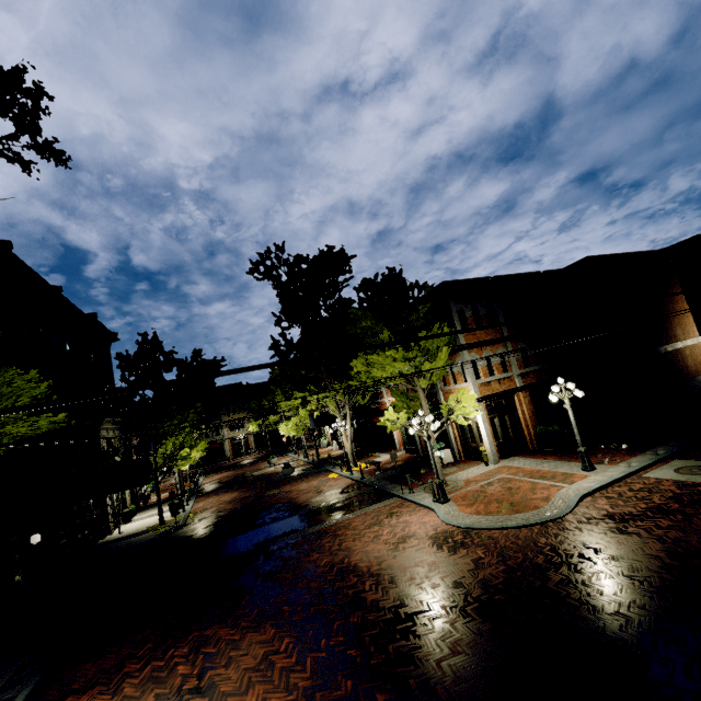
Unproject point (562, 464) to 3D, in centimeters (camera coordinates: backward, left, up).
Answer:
(-1504, -909, -491)

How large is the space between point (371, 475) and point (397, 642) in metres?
14.6

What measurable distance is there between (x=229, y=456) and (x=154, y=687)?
49659 millimetres

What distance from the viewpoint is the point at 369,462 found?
22.8 meters

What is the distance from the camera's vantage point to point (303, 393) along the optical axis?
1028 inches

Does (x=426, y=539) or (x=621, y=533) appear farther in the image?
(x=426, y=539)

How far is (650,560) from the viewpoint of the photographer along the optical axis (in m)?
7.68

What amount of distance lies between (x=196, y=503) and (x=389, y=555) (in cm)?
2094

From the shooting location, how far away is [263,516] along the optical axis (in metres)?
18.5

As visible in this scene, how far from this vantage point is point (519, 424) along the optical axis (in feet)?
62.2

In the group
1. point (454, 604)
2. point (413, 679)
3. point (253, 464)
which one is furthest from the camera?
point (253, 464)

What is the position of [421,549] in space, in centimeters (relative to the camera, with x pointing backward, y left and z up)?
(-1068, -215, -606)

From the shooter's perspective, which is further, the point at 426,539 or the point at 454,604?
the point at 426,539

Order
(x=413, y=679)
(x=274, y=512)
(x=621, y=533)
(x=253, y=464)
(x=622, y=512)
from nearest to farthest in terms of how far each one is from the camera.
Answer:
1. (x=413, y=679)
2. (x=621, y=533)
3. (x=622, y=512)
4. (x=274, y=512)
5. (x=253, y=464)

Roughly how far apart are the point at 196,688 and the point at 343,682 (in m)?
3.12

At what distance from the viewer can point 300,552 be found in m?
12.5

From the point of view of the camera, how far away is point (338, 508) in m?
16.7

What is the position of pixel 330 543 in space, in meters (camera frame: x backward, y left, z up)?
(-12.67, 0.73, -6.99)

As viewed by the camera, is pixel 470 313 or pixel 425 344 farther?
pixel 470 313

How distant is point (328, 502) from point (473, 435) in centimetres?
863

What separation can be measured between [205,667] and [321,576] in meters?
3.64

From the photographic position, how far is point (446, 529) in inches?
459

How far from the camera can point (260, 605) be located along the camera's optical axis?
31.4ft
